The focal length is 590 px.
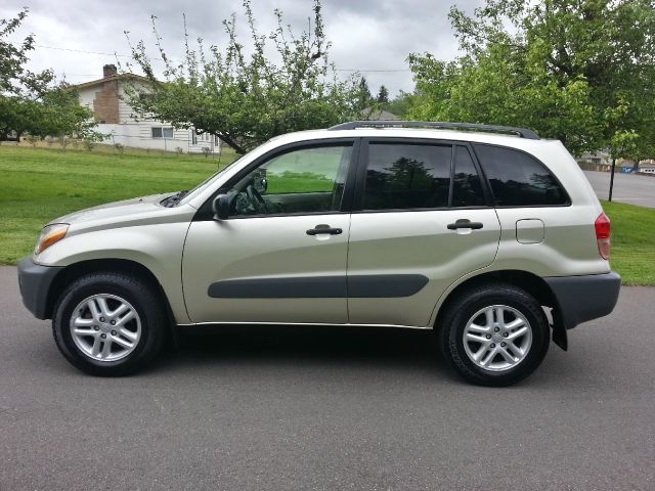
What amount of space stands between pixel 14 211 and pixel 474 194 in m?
12.8

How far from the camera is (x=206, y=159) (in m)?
41.4

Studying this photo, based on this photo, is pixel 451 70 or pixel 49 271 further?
pixel 451 70

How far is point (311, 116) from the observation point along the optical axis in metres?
11.6

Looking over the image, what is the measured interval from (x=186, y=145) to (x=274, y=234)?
46.8 m

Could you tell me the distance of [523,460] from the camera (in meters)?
3.17

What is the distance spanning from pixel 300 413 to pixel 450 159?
203cm

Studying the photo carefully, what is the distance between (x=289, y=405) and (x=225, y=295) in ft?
2.94

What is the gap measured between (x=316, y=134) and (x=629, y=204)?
25.6m

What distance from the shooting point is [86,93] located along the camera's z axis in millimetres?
51406

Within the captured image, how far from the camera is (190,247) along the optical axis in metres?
4.08

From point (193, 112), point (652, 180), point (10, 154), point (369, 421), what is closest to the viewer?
point (369, 421)

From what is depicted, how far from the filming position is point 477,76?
11.8 m

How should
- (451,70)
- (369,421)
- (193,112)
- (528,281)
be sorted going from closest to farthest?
(369,421), (528,281), (193,112), (451,70)

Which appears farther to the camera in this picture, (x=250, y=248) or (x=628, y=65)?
(x=628, y=65)

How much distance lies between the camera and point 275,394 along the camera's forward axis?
13.0 ft

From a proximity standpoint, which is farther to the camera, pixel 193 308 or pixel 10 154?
pixel 10 154

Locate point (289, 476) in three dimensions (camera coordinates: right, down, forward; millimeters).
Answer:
(-192, 1157, 2967)

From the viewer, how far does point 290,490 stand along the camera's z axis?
284 cm

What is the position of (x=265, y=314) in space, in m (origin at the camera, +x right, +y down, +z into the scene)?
(-0.44, 0.49, 4.19)

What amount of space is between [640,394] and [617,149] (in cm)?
1016

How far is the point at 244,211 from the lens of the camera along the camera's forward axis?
13.6 ft

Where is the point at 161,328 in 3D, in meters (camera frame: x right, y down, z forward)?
(-1.18, 0.59, 4.19)
